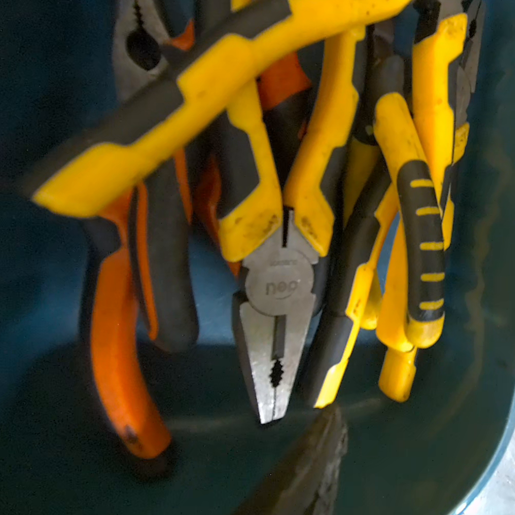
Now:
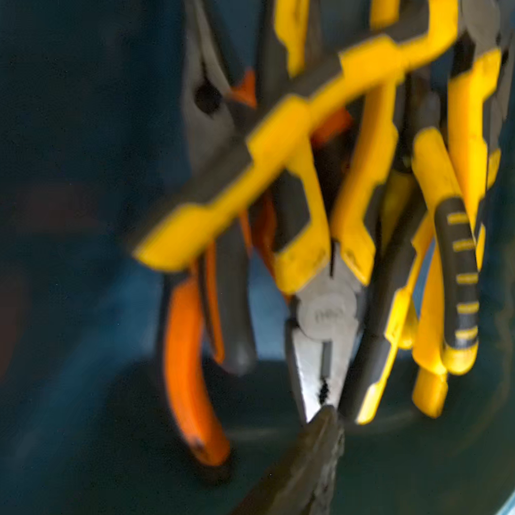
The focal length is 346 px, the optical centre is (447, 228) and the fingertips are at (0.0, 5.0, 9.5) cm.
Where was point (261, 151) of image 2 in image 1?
[195, 90]
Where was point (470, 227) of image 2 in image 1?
[436, 195]
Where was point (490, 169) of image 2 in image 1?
[457, 141]
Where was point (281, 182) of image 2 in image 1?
[223, 134]
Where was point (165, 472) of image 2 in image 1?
[92, 466]
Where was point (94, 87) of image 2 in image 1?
[2, 23]
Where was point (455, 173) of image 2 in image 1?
[419, 139]
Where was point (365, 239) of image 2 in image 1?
[322, 207]
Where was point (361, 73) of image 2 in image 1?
[313, 18]
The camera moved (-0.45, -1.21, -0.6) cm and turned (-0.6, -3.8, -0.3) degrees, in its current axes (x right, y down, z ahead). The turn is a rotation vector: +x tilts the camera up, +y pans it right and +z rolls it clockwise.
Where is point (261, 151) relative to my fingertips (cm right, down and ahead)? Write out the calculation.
Match in image 1: (195, 90)
Lens distortion: small
Without the rotation = (195, 90) rotated by (0.6, 3.8, 0.3) degrees = (228, 91)
Shift in y = 91 - 151 = -60 px
Pixels from centre = 91 - 228 = -137 px
Depth = (focal length × move down - pixels from centre × move ahead) / shift = (346 × (-1.21) - (-137) × (-0.6)) / (-60) = (-418.66 - 82.2) / (-60) = -500.86 / (-60) = 8.3 cm
Right of the camera ≈ -4.5 cm
Down from the camera ≈ -1.7 cm
From the fingertips = (right, down, depth) - fingertips = (-4.5, -1.7, 8.3) - (0.0, 5.0, 9.5) = (-4.5, -6.7, -1.2) cm
Would the fingertips close on that exact spot? no
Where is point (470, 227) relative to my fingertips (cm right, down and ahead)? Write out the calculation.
Match in image 1: (436, 195)
Lens distortion: small
Without the rotation = (436, 195) rotated by (0.6, 3.8, 0.3) degrees = (459, 191)
Shift in y = 191 - 227 = -36 px
Pixels from centre = 191 - 228 = -37 px
Depth = (focal length × move down - pixels from centre × move ahead) / shift = (346 × (-1.21) - (-37) × (-0.6)) / (-36) = (-418.66 - 22.2) / (-36) = -440.86 / (-36) = 12.2 cm
Right of the camera = (x - centre x) × depth / focal length = (470 - 447) × 12.2 / 346 = 0.8 cm
Down from the camera = (y - centre y) × depth / focal length = (227 - 228) × 12.2 / 346 = 0.0 cm
From the fingertips = (right, down, depth) - fingertips = (0.8, 0.0, 12.2) - (0.0, 5.0, 9.5) = (0.8, -5.0, 2.7) cm
Would the fingertips close on that exact spot? no
